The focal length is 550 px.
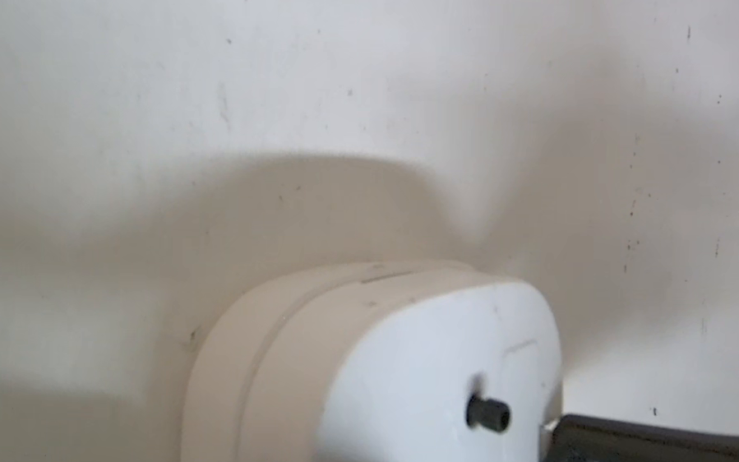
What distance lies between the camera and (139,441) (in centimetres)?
10.0

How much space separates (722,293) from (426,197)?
1.156ft

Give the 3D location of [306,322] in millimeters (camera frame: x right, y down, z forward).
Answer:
(-12, 15, 97)

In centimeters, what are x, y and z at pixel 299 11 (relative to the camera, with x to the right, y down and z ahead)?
(-1.6, -4.6, 12.2)

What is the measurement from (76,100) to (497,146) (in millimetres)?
134

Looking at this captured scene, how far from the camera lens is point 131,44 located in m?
0.09

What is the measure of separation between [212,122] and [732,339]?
1.509ft

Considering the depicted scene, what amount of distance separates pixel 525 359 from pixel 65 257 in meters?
0.10

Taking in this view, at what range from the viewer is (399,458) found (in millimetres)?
98

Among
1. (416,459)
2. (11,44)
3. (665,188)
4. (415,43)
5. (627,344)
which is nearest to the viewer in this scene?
(11,44)

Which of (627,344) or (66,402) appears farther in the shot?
(627,344)

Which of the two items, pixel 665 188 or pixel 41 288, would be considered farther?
pixel 665 188

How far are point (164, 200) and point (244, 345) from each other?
0.097ft

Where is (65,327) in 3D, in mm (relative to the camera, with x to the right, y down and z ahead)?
(-52, 16, 89)

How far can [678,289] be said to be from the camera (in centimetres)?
34.4

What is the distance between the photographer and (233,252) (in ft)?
0.37

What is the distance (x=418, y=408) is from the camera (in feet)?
0.34

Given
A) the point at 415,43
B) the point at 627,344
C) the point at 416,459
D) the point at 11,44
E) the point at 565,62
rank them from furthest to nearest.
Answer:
the point at 627,344
the point at 565,62
the point at 415,43
the point at 416,459
the point at 11,44

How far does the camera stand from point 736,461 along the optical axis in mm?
149

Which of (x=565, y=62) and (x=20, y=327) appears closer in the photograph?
(x=20, y=327)

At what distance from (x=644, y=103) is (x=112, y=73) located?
0.28 m

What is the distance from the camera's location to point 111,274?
94 mm

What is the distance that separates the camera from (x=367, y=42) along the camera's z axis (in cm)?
13.9
